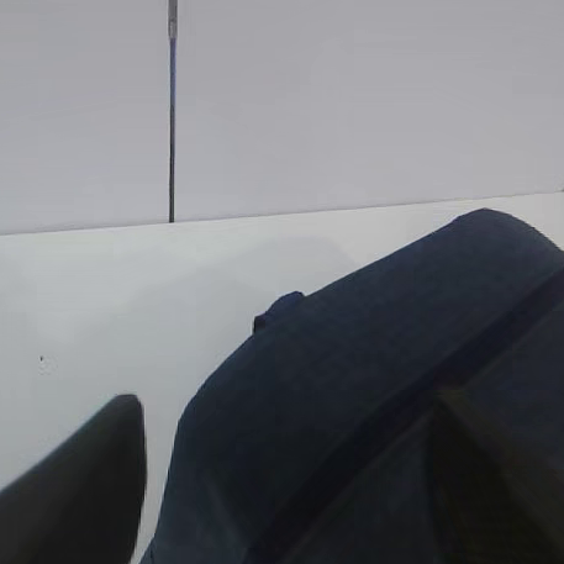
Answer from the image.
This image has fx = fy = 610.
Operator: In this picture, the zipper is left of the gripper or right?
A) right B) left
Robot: A
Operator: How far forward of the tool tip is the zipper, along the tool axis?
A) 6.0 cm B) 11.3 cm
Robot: A
